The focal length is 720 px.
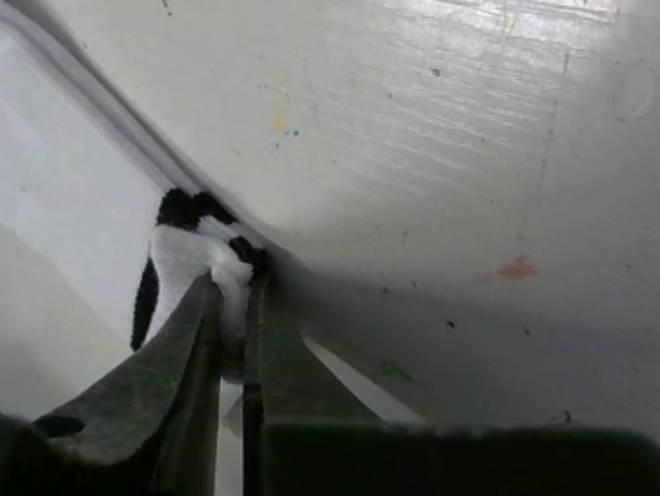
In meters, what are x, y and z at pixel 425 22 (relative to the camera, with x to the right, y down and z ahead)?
(0.013, -0.030, 0.095)

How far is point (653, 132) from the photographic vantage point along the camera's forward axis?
0.083m

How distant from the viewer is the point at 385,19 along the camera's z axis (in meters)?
0.099

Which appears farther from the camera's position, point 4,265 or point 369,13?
point 4,265

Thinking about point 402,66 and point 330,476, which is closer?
point 330,476

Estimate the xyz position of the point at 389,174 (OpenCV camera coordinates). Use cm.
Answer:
(0.9, -1.2, 11.3)

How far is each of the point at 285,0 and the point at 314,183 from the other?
3.2 cm

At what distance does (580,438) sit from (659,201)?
0.060 m

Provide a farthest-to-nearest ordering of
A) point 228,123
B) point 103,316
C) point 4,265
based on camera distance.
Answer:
point 4,265 > point 103,316 > point 228,123

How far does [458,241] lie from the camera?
0.110 m

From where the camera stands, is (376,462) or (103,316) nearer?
(376,462)

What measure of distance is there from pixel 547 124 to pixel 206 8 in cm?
6.3

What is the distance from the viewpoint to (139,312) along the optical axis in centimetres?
18.3

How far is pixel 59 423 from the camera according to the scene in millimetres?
74

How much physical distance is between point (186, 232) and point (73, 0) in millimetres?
57

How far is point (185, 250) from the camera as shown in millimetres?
148

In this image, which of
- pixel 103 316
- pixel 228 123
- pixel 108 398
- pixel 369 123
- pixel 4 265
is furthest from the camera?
pixel 4 265

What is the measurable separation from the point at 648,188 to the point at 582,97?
13 millimetres

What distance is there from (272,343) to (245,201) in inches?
1.75

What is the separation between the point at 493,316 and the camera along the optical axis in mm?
113

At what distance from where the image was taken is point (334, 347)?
0.145 metres

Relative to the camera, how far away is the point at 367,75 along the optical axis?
106 millimetres

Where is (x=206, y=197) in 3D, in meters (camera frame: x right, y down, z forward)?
(-0.026, -0.010, 0.147)
